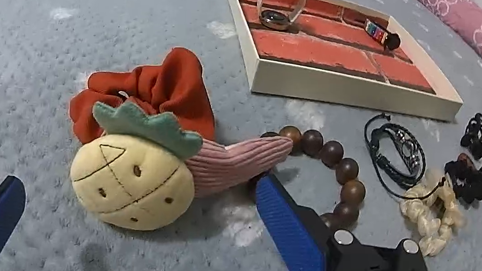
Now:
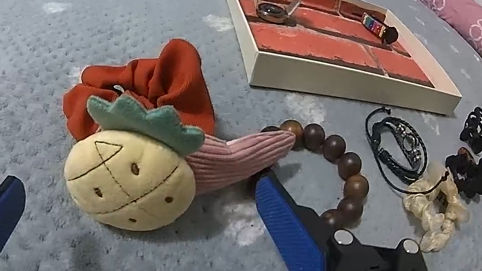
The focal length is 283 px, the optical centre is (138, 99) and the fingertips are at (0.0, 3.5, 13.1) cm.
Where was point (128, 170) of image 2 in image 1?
[130, 172]
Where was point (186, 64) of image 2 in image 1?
[187, 72]
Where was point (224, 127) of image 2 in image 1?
[225, 133]
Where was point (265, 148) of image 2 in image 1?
[263, 153]
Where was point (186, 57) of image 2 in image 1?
[187, 65]
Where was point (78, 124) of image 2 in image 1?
[84, 128]
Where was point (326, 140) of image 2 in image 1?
[324, 145]
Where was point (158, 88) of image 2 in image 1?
[160, 94]
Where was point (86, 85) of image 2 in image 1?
[92, 91]
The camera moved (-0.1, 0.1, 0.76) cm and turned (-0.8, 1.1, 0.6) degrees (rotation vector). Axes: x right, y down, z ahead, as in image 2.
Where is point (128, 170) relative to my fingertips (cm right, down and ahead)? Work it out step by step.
Match in image 1: (130, 172)
Lens distortion: small
Without the rotation = (130, 172) rotated by (0.8, -1.1, -0.6) degrees = (125, 168)
Disparity in x = 125 - 128 = -3 px, too small to triangulate
Depth ≈ 11.2 cm
Right of the camera = (x - centre x) · depth / focal length = (128 - 138) · 11.2 / 283 = -0.4 cm
Down from the camera = (y - centre y) · depth / focal length = (170 - 99) · 11.2 / 283 = 2.8 cm
From the fingertips = (right, down, depth) - fingertips = (-0.4, 2.8, 11.2) - (0.0, 3.5, 13.1) = (-0.4, -0.7, -1.9) cm
Between the fingers? maybe
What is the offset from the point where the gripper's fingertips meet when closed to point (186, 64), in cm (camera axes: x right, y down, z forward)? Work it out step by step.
Match in image 1: (187, 72)
Lens distortion: small
Without the rotation = (187, 72) rotated by (0.8, -1.1, -0.6) degrees = (181, 68)
Disparity in x = 181 - 186 = -5 px, too small to triangulate
Depth ≈ 14.4 cm
Right of the camera = (x - centre x) · depth / focal length = (186 - 138) · 14.4 / 283 = 2.4 cm
Down from the camera = (y - centre y) · depth / focal length = (64 - 99) · 14.4 / 283 = -1.8 cm
From the fingertips = (right, down, depth) - fingertips = (2.4, -1.8, 14.4) - (0.0, 3.5, 13.1) = (2.4, -5.3, 1.3) cm
Between the fingers? no
